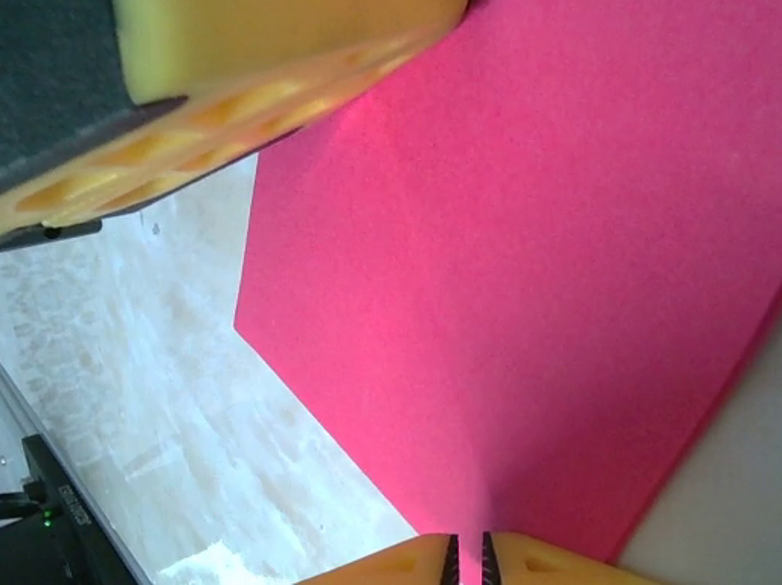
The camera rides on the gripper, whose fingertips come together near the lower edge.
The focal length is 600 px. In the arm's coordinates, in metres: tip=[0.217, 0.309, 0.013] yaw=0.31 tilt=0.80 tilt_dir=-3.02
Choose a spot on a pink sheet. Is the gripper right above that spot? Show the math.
Pink sheet: pixel (519, 264)
Where the gripper would land: (488, 552)
Offset right in the picture ≈ 0.005 m
Offset up in the picture ≈ 0.047 m
Picture right, in the arm's axes = (cos(yaw), sin(yaw)) = (cos(0.31), sin(0.31)) = (0.952, 0.305)
Picture up, in the arm's axes = (-sin(yaw), cos(yaw)) = (-0.305, 0.952)
Move = offset right × picture right + offset up × picture up = 0.005 × (0.952, 0.305) + 0.047 × (-0.305, 0.952) = (-0.010, 0.046) m
Goal = tip + move = (0.217, 0.309) + (-0.010, 0.046) = (0.207, 0.355) m
Length of the move = √((-0.010)² + 0.046²) = 0.047 m
Lined up (within 0.02 m)? 0.047 ≥ 0.02, so no
